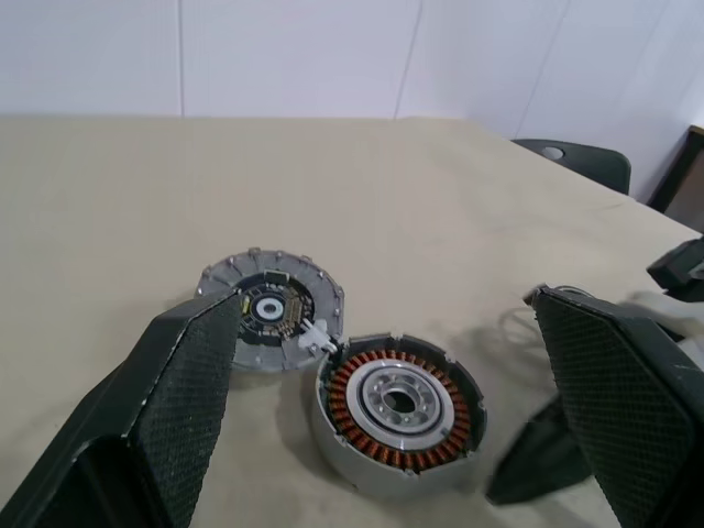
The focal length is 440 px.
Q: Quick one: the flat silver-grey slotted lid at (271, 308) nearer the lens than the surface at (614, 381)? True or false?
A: False.
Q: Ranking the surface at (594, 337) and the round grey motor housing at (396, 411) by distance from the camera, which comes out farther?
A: Probably the round grey motor housing at (396, 411).
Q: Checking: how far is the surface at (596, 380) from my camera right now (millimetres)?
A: Somewhere near 78 mm.
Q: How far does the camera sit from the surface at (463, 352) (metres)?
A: The depth is 0.291 m.
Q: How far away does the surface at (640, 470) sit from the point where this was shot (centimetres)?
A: The depth is 6.6 cm.
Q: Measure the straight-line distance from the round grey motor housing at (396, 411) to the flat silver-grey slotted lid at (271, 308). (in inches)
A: ~3.2 in
